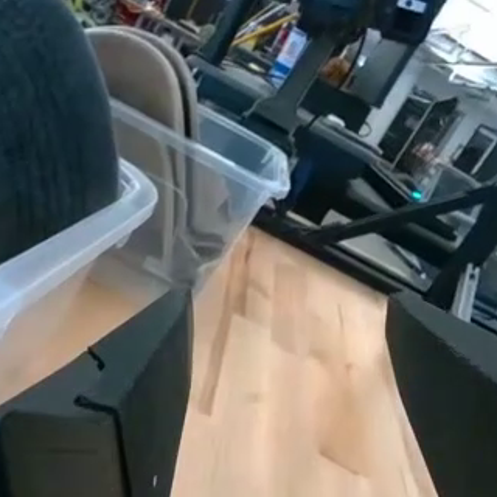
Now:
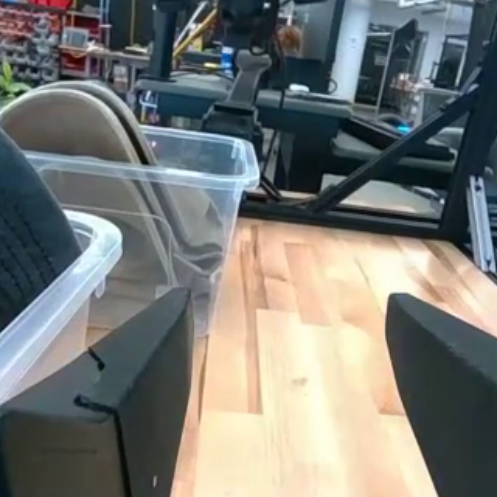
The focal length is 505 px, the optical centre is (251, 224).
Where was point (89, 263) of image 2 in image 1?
[122, 212]
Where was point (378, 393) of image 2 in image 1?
[321, 434]
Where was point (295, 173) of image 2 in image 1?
[304, 198]
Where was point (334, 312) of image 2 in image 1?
[303, 343]
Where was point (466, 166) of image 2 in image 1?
[468, 253]
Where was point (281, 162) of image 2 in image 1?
[294, 183]
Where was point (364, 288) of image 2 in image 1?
[336, 329]
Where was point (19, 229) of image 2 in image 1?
[71, 153]
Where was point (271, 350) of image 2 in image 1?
[236, 356]
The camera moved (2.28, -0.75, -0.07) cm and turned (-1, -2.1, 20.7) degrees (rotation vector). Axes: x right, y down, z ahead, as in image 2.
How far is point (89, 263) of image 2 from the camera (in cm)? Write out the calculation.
Match in image 1: (122, 212)
Lens distortion: small
Corrected for the turn = (122, 212) rotated by (1, 2.1, -20.7) degrees = (144, 246)
Disparity in x = 144 - 89 = 55 px
Pixels from centre = 144 - 251 = -107 px
Depth = (focal length * move right - pixels from centre * move ahead) / disparity = (505 * 2.28 - (-107) * (-0.07)) / 55 = (1151.4 - 7.49) / 55 = 1143.91 / 55 = 20.8 cm
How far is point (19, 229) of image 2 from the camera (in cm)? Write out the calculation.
Match in image 1: (71, 153)
Lens distortion: small
Corrected for the turn = (71, 153) rotated by (1, 2.1, -20.7) degrees = (76, 209)
Disparity in x = 76 - 19 = 57 px
Pixels from centre = 76 - 251 = -175 px
Depth = (focal length * move right - pixels from centre * move ahead) / disparity = (505 * 2.28 - (-175) * (-0.07)) / 57 = (1151.4 - 12.25) / 57 = 1139.15 / 57 = 20.0 cm
